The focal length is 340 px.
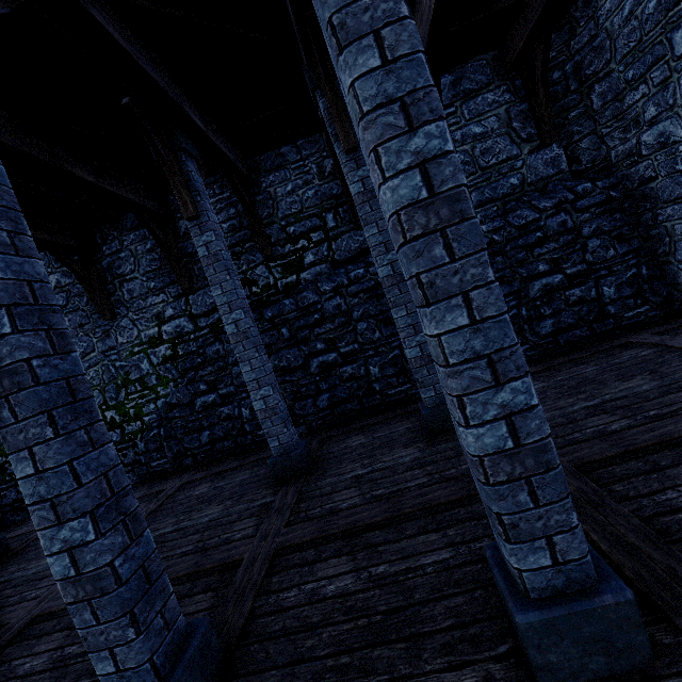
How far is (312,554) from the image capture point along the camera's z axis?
325 centimetres

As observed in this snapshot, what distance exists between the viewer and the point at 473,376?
159cm

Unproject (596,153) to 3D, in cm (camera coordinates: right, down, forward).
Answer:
(494, -362, 660)

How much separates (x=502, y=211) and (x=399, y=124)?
249 inches

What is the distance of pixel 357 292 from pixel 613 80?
229 inches

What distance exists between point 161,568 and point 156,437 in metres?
6.82

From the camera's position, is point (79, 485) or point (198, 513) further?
point (198, 513)

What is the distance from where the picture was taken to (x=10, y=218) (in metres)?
2.02

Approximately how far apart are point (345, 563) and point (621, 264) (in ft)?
23.0

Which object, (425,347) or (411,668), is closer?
(411,668)

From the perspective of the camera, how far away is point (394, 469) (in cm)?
433

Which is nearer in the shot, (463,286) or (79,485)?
(463,286)

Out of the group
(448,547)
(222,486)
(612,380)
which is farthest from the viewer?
(222,486)

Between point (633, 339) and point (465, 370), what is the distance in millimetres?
6069

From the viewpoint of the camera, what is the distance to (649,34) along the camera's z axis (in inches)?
203

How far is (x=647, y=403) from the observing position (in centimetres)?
376

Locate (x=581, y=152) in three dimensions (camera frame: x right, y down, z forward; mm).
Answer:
(4715, -3691, 6691)

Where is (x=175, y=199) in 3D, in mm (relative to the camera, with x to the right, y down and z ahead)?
(-3728, -3177, 7672)

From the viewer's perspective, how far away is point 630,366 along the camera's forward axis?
4.88 meters

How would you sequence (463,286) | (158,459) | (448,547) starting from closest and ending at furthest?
(463,286)
(448,547)
(158,459)

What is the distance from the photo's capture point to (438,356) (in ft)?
5.47

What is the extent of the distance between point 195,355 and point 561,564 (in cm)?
775

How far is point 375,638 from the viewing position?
2.19m
